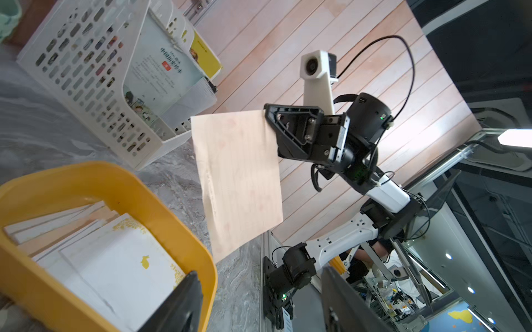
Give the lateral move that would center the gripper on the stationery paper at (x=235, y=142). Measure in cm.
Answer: 2.6 left
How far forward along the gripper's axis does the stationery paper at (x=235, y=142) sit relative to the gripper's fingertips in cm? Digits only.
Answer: 12.1
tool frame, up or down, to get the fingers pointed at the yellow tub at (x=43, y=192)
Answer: down
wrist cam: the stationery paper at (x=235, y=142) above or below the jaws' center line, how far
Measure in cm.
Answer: 2.5 up
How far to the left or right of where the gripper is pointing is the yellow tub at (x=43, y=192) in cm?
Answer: 23.0 left
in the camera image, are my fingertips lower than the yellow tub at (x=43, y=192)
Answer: yes
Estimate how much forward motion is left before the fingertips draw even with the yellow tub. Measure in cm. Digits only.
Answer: 10.2
